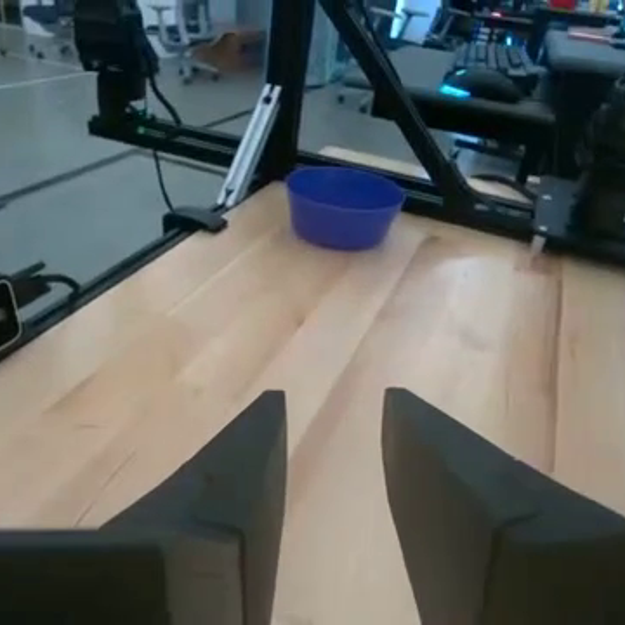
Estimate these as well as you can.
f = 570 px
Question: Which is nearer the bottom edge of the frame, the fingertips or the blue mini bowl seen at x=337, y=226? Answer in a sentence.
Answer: The fingertips are nearer the bottom of the frame than the blue mini bowl seen at x=337, y=226.

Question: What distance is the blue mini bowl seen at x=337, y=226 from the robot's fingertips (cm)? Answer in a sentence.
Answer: The blue mini bowl seen at x=337, y=226 is located 43.4 cm from the end effector's fingertips.

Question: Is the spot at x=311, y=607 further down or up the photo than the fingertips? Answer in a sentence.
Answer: In the photo, the spot at x=311, y=607 appears further down.

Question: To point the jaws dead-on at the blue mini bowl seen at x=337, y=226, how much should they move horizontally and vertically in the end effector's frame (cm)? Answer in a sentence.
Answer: The alignment correction needed for the blue mini bowl seen at x=337, y=226 in the gripper's own frame is 3.7 cm right and 5.0 cm down.

